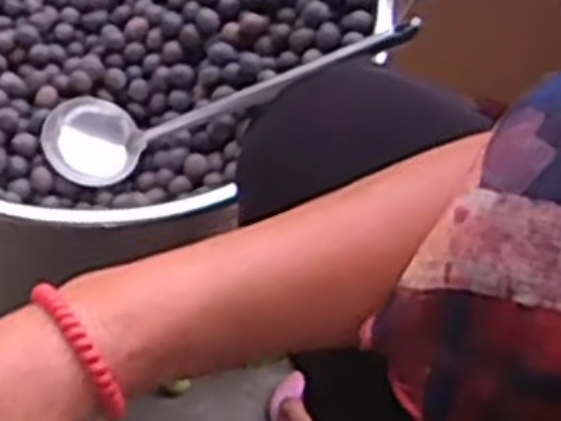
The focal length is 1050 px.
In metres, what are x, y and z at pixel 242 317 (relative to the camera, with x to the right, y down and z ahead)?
(-0.013, 0.034, 0.336)

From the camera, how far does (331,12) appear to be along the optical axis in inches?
23.01

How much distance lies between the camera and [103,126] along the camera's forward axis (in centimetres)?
59.0

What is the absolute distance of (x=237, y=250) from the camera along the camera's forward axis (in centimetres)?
34.7

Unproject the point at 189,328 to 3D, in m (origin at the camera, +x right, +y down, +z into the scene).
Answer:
(-0.029, 0.037, 0.331)

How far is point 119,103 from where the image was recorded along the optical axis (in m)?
0.607

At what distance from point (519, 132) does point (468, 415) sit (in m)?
0.098

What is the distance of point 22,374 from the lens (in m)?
0.313

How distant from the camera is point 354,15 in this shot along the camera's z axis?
0.572 m

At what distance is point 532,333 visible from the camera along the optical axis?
1.147 feet

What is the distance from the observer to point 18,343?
32.2cm

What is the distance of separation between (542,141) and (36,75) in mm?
336

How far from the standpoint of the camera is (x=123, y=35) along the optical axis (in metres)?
0.618

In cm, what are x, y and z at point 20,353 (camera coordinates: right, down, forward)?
(-8.0, 4.4, 31.8)

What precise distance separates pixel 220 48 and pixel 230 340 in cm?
29.8
